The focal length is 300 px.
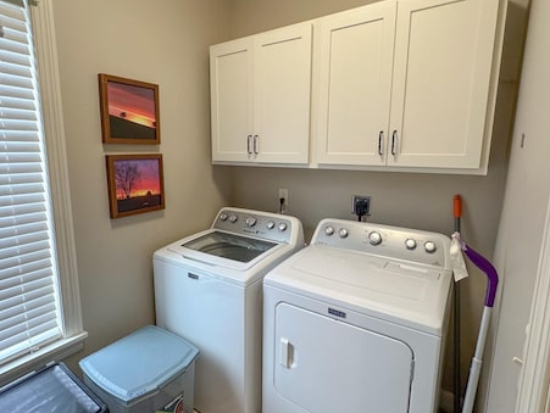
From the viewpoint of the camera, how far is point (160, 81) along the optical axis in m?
1.81

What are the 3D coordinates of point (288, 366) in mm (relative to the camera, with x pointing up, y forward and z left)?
(-767, 1458, -55)

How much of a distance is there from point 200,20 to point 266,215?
57.4 inches

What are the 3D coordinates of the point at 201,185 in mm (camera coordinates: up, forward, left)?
(162, 2217, 569)

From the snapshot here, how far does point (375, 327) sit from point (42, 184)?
1627 millimetres

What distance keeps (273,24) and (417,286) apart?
1933mm

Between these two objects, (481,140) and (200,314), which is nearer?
(481,140)

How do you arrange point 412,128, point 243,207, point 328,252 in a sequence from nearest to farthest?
point 412,128, point 328,252, point 243,207

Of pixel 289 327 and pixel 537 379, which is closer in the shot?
pixel 537 379

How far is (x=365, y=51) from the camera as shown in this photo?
1.54m

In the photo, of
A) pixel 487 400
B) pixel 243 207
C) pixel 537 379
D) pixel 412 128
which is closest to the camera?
pixel 537 379

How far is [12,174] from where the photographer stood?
4.04 feet

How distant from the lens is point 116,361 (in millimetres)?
1431

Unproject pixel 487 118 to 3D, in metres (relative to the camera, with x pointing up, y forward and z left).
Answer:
(0.39, 1.36, -0.92)

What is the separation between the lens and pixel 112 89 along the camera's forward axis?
1542 millimetres

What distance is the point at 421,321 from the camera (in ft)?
3.77

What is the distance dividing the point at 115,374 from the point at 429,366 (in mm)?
1345

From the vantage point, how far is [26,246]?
132 centimetres

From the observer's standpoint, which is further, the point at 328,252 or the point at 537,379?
the point at 328,252

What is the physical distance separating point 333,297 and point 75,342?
137 cm

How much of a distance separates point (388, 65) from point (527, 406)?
4.67 feet

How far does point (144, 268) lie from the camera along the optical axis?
1.86 m

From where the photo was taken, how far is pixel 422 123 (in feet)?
4.84
